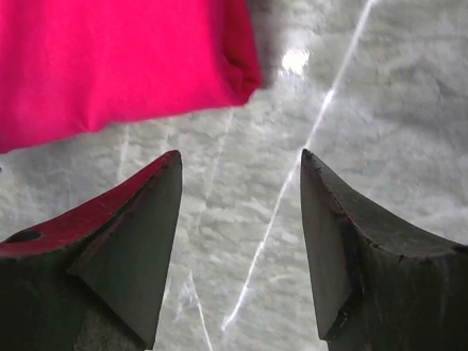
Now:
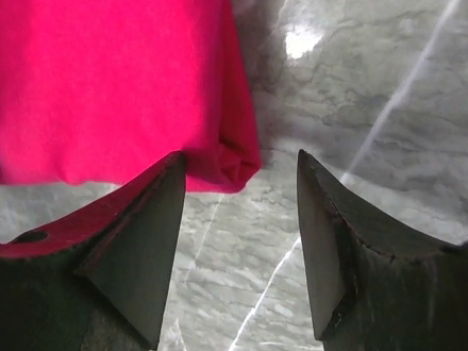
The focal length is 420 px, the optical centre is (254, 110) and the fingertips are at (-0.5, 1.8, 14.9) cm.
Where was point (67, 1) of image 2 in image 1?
out of view
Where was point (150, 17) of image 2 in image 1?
out of view
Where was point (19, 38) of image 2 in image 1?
out of view
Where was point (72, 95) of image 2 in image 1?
[91, 38]
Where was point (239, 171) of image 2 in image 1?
[242, 85]
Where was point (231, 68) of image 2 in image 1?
out of view
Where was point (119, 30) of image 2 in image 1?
out of view
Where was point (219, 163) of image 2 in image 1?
[224, 77]
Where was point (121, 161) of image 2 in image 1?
[139, 93]
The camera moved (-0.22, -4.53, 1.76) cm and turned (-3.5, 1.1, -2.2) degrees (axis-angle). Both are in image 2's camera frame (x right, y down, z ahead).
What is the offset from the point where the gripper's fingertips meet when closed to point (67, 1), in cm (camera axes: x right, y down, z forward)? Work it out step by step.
Match in image 1: out of view, so can't triangulate
Estimated depth ≈ 16.8 cm
Right of the camera = (x − centre x) × depth / focal length = (67 − 254) × 16.8 / 420 = -7.5 cm
Down from the camera = (y − centre y) × depth / focal length = (1 − 110) × 16.8 / 420 = -4.4 cm
From the fingertips = (right, down, depth) − fingertips = (-7.5, -4.4, 16.8) − (-0.5, 1.8, 14.9) = (-7.0, -6.2, 1.9) cm
Between the fingers? no
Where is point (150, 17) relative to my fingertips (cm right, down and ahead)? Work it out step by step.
Match in image 1: out of view, so can't triangulate
Estimated depth ≈ 14.4 cm
Right of the camera = (x − centre x) × depth / focal length = (150 − 254) × 14.4 / 420 = -3.6 cm
Down from the camera = (y − centre y) × depth / focal length = (17 − 110) × 14.4 / 420 = -3.2 cm
From the fingertips = (right, down, depth) − fingertips = (-3.6, -3.2, 14.4) − (-0.5, 1.8, 14.9) = (-3.1, -5.0, -0.5) cm
Between the fingers? no
